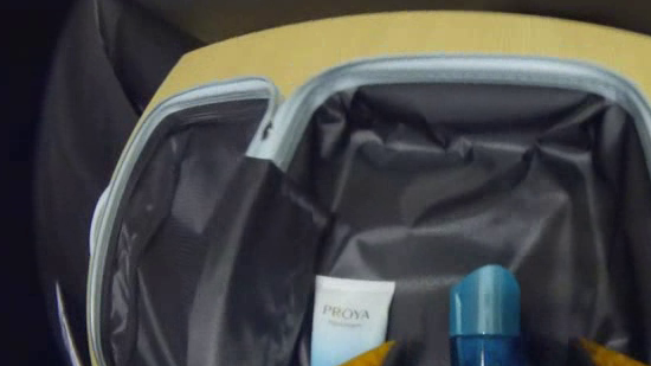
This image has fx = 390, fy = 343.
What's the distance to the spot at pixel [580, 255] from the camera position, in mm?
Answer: 174 millimetres
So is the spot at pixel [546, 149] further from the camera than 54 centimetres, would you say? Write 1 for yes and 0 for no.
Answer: 0
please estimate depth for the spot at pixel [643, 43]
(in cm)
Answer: 29.5 centimetres
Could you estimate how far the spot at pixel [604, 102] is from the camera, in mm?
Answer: 175 millimetres
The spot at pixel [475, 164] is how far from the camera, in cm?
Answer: 23.2 centimetres
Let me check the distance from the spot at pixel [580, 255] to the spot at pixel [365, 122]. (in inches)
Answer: 7.1 inches
